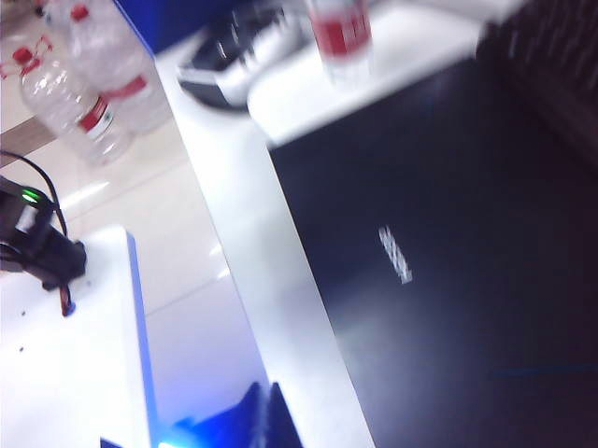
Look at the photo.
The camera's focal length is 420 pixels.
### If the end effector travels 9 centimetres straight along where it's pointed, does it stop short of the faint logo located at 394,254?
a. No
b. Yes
b

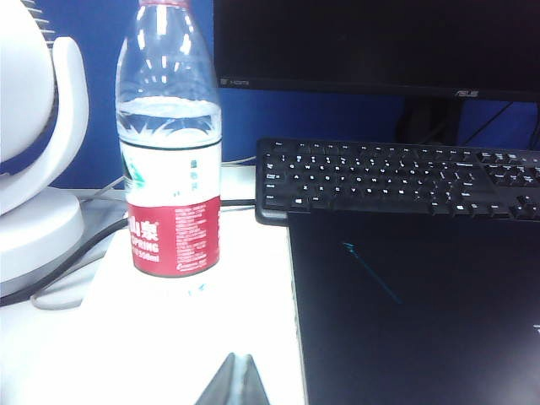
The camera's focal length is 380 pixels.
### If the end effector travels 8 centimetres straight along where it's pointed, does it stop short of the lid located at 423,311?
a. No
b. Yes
b

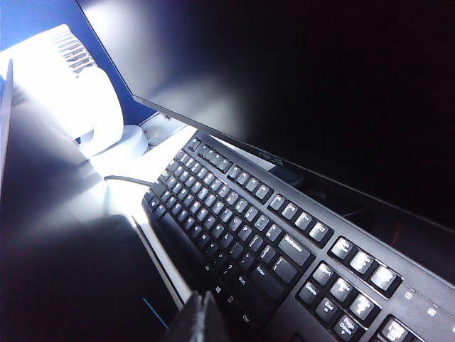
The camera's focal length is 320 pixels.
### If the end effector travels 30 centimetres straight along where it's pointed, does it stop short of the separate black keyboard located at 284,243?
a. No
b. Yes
a

